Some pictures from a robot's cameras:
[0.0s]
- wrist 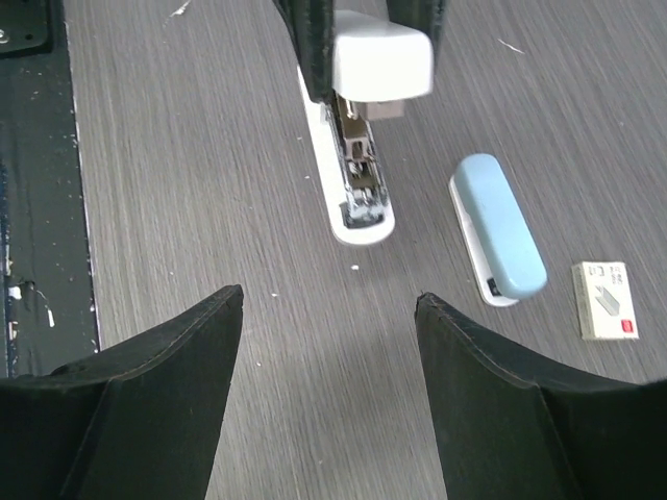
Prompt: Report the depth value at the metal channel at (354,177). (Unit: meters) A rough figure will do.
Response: 0.17

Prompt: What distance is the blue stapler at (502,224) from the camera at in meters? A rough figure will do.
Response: 0.26

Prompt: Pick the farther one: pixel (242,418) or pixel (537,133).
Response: pixel (537,133)

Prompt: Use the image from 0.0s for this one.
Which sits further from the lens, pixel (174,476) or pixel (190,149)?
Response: pixel (190,149)

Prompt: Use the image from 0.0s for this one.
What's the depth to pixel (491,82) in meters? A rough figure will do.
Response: 0.34

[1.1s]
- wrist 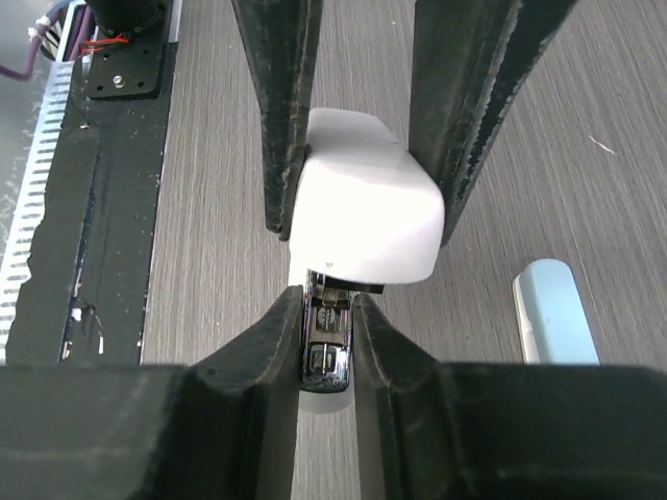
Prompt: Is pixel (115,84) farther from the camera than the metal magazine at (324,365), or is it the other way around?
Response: pixel (115,84)

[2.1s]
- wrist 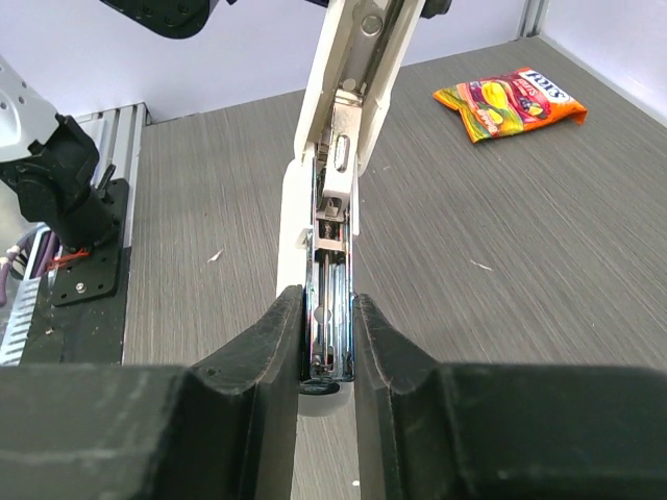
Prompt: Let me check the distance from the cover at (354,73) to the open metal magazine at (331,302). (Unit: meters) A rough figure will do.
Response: 0.08

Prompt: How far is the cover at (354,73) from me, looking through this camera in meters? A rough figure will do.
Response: 0.15

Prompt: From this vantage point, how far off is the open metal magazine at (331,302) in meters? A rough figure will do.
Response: 0.14

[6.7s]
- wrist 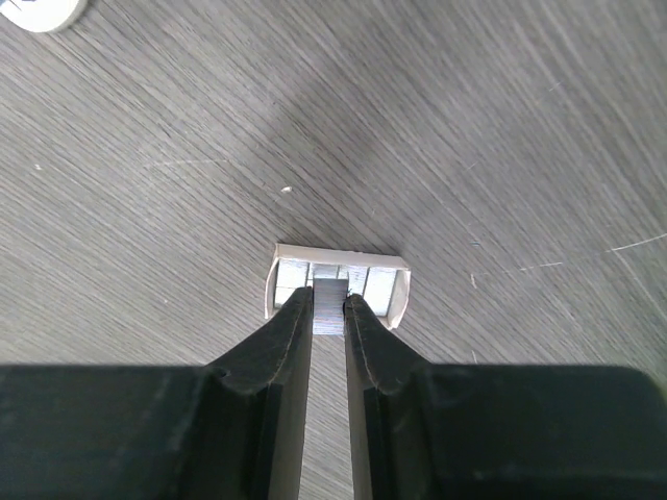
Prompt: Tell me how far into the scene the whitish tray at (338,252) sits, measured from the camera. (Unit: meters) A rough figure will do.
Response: 0.17

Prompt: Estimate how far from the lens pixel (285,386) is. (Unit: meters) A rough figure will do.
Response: 0.08

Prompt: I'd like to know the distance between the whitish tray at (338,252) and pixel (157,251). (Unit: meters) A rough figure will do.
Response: 0.07

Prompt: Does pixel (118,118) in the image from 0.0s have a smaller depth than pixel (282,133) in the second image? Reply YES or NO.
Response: NO

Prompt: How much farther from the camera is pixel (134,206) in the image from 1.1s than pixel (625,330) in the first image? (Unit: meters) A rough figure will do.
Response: 0.07

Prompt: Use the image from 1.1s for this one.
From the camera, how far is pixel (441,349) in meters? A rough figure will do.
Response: 0.29

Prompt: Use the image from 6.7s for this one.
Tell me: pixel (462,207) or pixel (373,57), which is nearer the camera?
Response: pixel (373,57)

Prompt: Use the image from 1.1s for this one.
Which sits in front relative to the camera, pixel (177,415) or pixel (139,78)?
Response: pixel (177,415)

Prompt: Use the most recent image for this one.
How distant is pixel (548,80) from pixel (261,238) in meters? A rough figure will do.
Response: 0.13

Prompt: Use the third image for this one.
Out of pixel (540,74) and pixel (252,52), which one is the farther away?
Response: pixel (252,52)

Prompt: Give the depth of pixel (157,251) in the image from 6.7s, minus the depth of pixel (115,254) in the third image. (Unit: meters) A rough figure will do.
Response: -0.30

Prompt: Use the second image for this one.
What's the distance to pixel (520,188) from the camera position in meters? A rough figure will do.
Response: 0.32

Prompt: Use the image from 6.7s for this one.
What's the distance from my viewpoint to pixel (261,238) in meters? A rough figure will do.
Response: 0.17

